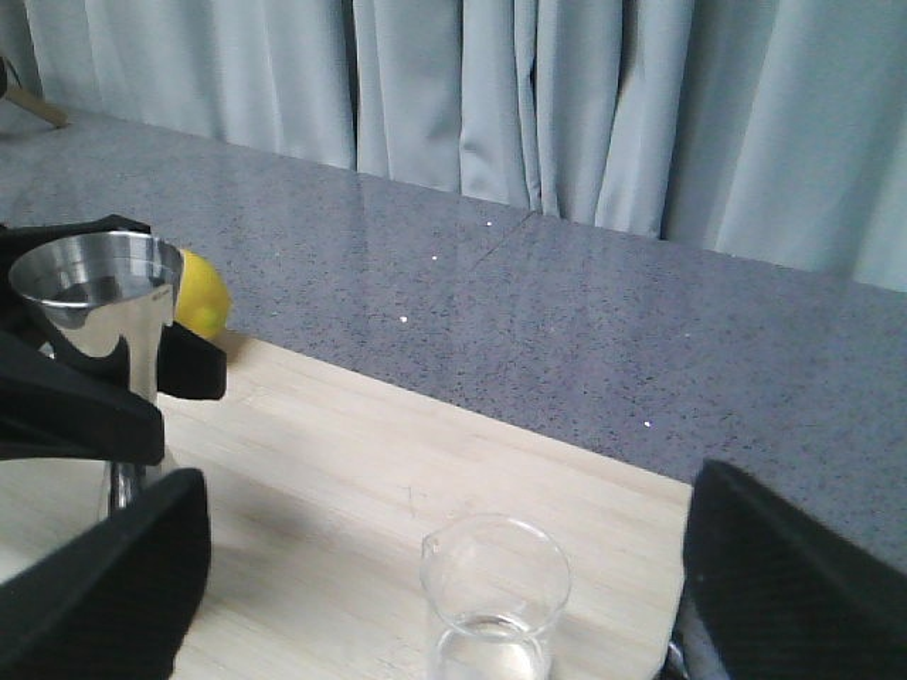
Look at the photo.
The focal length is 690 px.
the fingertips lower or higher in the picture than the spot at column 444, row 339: lower
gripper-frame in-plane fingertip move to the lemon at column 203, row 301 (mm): left: 141 and down: 54
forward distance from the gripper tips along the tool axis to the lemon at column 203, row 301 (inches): 10.9
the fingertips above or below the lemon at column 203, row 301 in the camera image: below
